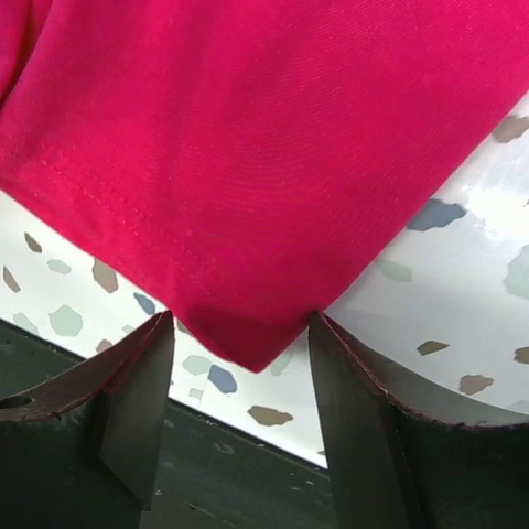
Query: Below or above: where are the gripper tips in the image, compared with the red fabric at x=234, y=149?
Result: below
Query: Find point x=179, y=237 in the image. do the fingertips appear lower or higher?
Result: lower
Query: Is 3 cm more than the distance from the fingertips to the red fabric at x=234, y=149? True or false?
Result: false
